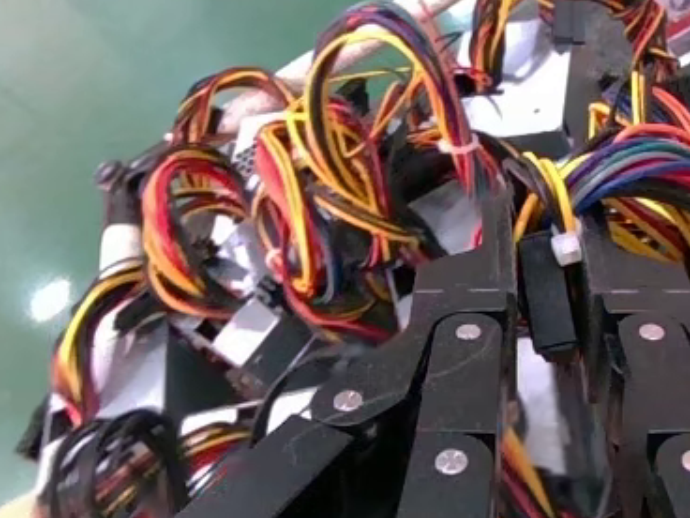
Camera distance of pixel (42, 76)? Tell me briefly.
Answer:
The distance between the lens and pixel (42, 76) is 408 cm.
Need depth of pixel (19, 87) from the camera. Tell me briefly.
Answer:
Measured from the camera, pixel (19, 87) is 411 cm away.
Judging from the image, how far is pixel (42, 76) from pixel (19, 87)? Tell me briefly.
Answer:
The distance from pixel (42, 76) to pixel (19, 87) is 12 cm.
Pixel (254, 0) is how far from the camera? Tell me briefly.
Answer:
Judging by eye, pixel (254, 0) is 347 cm from the camera.
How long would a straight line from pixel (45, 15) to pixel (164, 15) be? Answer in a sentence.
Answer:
Taking depth into account, pixel (45, 15) and pixel (164, 15) are 108 cm apart.
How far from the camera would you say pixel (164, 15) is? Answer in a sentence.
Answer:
From where the picture was taken, pixel (164, 15) is about 383 cm away.
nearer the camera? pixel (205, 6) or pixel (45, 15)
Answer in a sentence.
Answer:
Between pixel (205, 6) and pixel (45, 15), the one that comes first in depth is pixel (205, 6).
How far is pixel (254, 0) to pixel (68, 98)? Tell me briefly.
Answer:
The straight-line distance between pixel (254, 0) and pixel (68, 98) is 93 cm.
